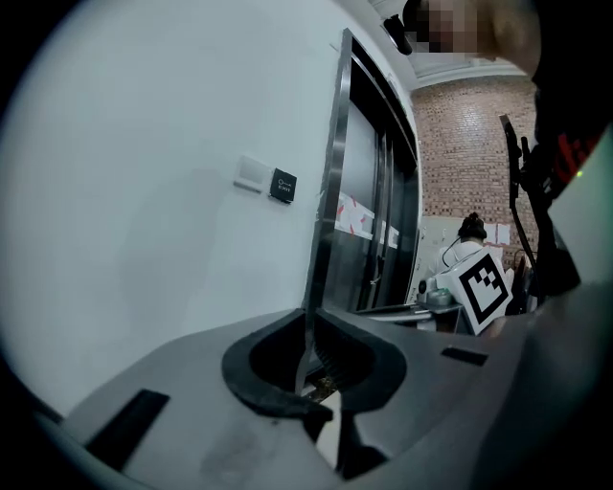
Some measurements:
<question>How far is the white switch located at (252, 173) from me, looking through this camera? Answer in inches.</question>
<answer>The white switch located at (252, 173) sits about 13.8 inches away.</answer>
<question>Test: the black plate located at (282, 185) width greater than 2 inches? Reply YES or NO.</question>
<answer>YES</answer>
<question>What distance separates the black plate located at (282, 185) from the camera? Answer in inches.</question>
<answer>I'd estimate 16.0 inches.</answer>
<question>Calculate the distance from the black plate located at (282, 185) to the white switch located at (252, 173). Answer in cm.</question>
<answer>Around 9.3 centimetres, point to point.</answer>
